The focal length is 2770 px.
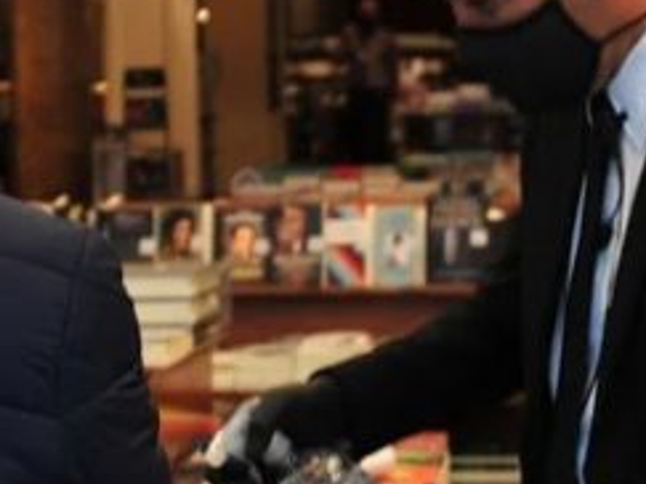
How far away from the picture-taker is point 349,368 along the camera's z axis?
10.6 feet

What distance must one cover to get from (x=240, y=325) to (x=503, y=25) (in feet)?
12.5

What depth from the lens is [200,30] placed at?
16629 millimetres

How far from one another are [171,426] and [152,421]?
2680mm

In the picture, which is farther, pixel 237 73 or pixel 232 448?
pixel 237 73

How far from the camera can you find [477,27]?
294cm

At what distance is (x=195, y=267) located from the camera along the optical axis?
190 inches

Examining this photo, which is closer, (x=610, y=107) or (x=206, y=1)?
(x=610, y=107)

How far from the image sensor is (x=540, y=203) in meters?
2.85

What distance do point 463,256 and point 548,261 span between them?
3.86m

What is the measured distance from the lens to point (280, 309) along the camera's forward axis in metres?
6.70

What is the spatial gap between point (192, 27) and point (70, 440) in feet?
45.8

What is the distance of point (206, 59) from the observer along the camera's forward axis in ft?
55.2

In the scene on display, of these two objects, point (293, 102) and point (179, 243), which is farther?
point (293, 102)

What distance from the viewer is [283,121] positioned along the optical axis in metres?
18.9

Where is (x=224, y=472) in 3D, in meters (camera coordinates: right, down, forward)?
(-0.11, 0.26, 3.12)

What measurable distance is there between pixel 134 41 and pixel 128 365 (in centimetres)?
1339

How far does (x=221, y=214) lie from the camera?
22.0ft

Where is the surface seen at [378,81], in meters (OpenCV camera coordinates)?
(0.38, -1.11, 19.28)

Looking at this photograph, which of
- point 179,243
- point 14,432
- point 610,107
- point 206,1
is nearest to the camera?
point 14,432

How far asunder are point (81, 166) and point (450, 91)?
4486 mm

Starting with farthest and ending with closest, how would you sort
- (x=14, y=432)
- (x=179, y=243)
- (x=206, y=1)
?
(x=206, y=1) > (x=179, y=243) > (x=14, y=432)

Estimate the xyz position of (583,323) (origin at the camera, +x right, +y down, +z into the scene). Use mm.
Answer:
(248, 78, 2702)
